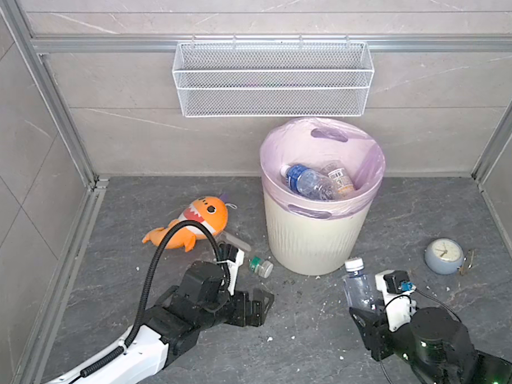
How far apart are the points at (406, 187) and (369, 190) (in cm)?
46.5
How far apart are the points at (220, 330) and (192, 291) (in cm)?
32.4
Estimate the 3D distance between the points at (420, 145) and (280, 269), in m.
0.553
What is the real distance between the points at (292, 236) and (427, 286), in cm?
37.5
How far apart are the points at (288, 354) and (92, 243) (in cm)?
59.2
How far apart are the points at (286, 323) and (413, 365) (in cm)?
35.4
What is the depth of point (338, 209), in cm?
78.8
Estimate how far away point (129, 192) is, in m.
1.193
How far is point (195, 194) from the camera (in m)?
1.191
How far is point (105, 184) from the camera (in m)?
1.230
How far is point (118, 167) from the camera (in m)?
1.250
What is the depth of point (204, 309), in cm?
68.3
